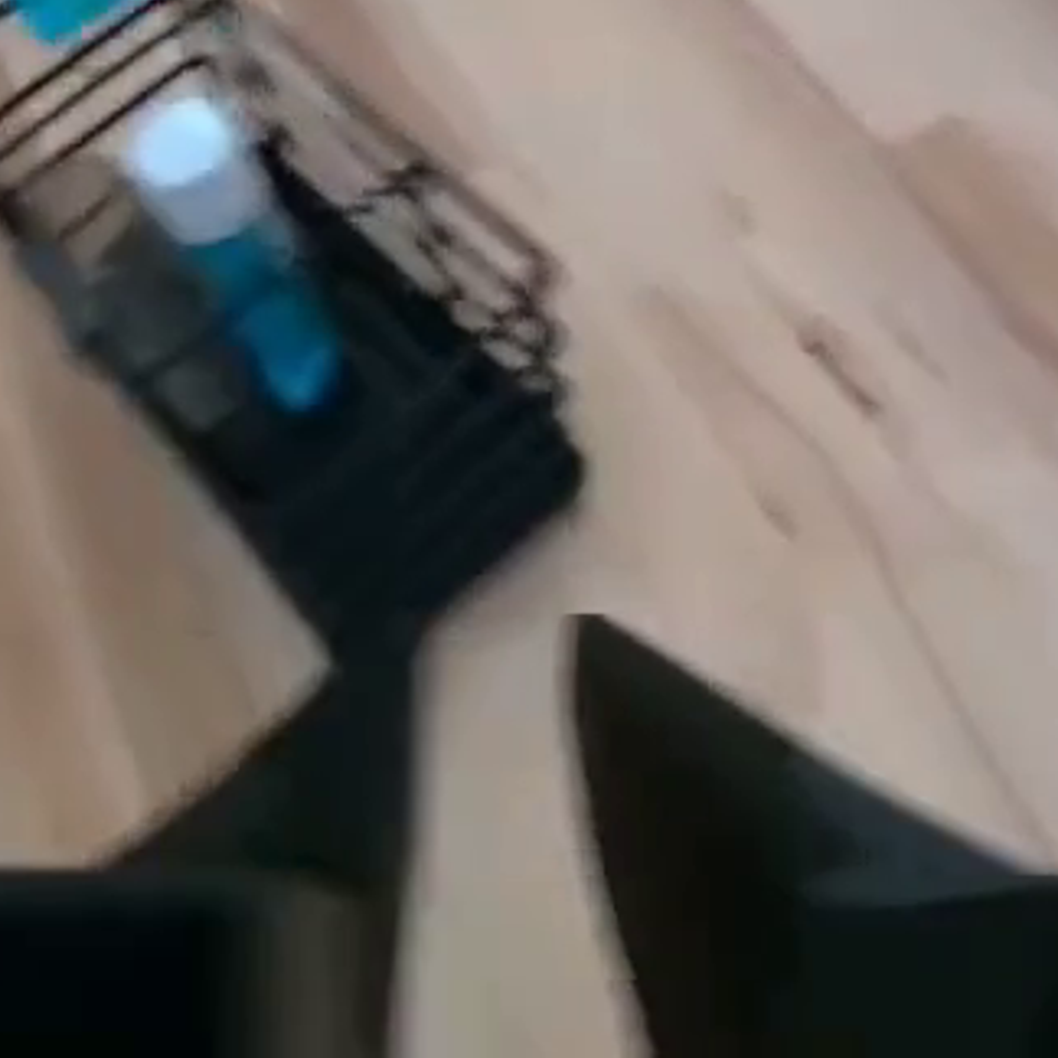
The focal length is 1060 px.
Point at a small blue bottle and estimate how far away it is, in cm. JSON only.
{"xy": [194, 174], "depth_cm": 21.4}
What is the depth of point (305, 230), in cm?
32.5
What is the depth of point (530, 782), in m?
0.252
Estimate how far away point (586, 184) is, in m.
0.318
